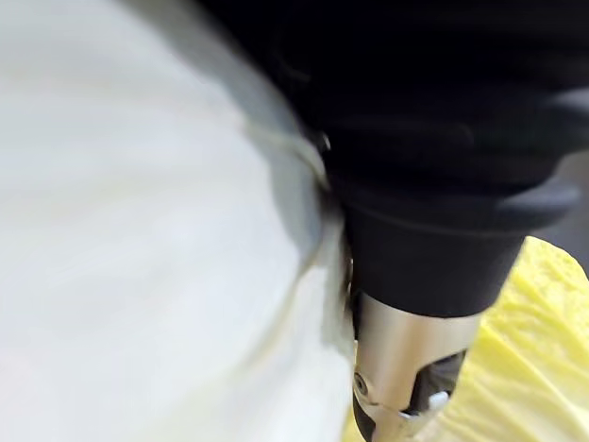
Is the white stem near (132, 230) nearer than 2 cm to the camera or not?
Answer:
no
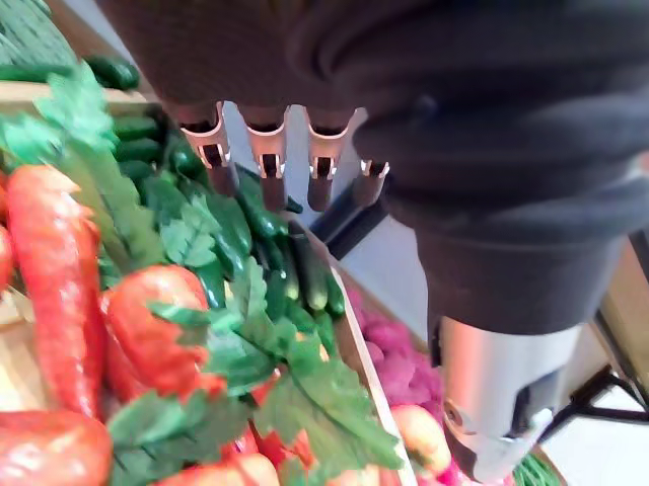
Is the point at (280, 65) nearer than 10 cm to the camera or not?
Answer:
yes
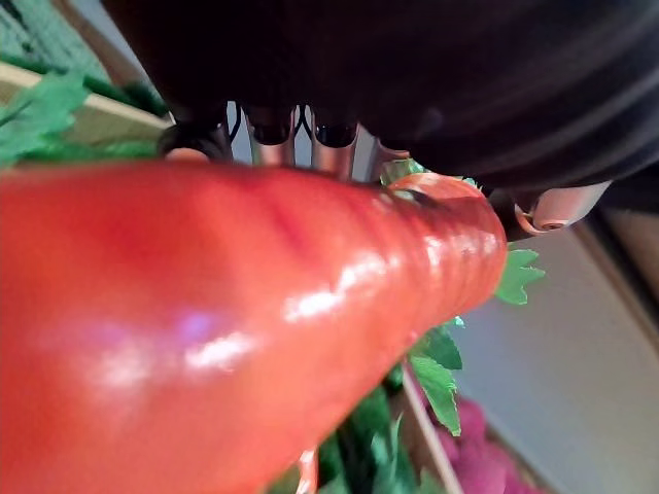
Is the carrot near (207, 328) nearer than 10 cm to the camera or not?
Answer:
yes
